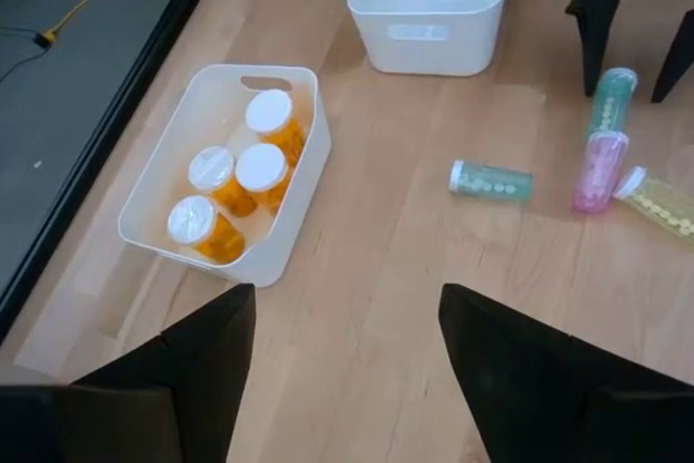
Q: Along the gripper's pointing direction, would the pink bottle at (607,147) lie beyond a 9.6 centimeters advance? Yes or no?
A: Yes.
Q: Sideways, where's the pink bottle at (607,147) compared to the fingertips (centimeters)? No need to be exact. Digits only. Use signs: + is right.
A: +23
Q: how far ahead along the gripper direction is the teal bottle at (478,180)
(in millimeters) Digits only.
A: 254
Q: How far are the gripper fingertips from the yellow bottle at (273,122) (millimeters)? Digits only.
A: 297
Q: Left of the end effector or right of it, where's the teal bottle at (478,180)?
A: right
